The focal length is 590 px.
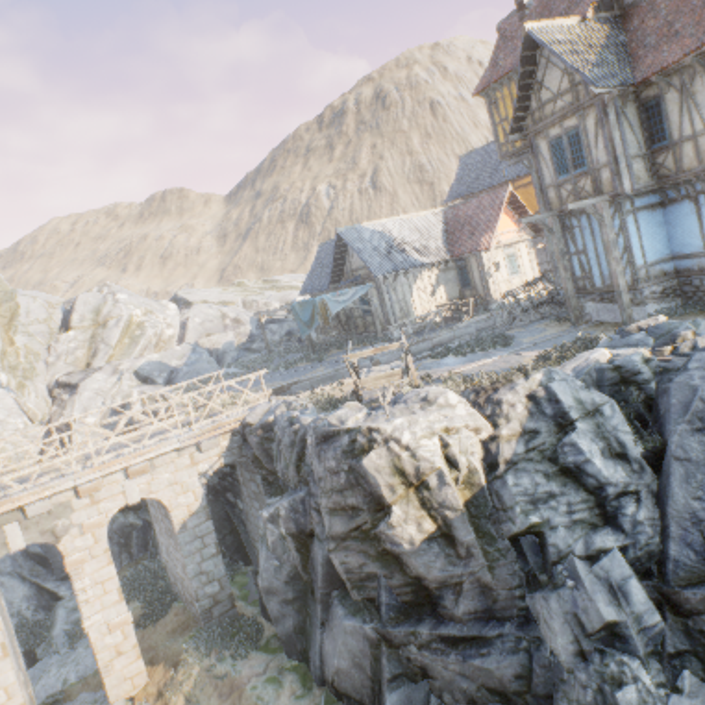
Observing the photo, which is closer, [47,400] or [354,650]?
[354,650]

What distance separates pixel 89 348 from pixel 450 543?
1218 inches

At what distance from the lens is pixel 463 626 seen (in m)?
12.8

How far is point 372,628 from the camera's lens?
13.9 meters

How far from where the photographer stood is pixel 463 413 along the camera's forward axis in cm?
1296

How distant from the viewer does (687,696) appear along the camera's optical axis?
10.5 m

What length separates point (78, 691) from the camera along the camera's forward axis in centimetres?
1998

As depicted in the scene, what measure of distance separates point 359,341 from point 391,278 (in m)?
3.90

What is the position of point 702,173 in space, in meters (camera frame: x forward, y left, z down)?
(16.08, -9.83, -5.05)

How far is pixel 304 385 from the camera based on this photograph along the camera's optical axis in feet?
79.8

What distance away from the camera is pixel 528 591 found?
11.9 meters

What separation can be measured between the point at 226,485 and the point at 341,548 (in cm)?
966

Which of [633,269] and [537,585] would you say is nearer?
[537,585]

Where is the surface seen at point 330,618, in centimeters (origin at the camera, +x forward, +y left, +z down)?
(1525, 53, 666)

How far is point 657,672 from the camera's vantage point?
35.2 ft

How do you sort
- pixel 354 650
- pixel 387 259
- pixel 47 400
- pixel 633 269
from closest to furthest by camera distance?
pixel 354 650
pixel 633 269
pixel 387 259
pixel 47 400

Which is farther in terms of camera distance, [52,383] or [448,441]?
[52,383]

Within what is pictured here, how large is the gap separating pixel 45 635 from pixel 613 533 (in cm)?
2308

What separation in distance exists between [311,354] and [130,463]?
1441 cm

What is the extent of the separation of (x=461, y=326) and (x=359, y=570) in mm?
16011

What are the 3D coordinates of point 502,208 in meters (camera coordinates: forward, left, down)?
(30.75, -7.97, -7.68)

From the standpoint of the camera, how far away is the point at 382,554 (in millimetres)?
13819

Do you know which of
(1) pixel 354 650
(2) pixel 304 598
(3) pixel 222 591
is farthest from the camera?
(3) pixel 222 591
